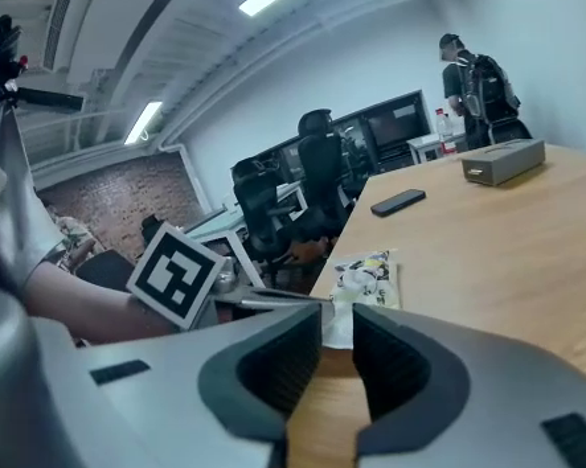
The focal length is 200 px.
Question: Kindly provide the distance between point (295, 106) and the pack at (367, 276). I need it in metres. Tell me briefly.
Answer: About 3.22 m apart.

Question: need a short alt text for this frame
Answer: Gripper reaching toward a packet on an office table

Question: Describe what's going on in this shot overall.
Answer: A gripper is lined up over a light wood table, with a small printed packet just ahead of its jaws. The view is tilted and shows an office-like room with dark chairs, screens and ceiling lights. Someone with a dark backpack stands near the far wall.

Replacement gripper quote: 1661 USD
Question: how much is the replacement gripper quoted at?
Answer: The replacement gripper is quoted at 1661 USD.

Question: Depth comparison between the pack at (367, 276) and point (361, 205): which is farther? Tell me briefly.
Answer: It would be point (361, 205).

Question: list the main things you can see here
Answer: Gripper jaws, a printed packet, a dark phone-like slab, a grey box, a wooden table, office chairs, screens, a square black-and-white marker and a person with a backpack.

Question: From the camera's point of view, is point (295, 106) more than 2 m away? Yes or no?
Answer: yes

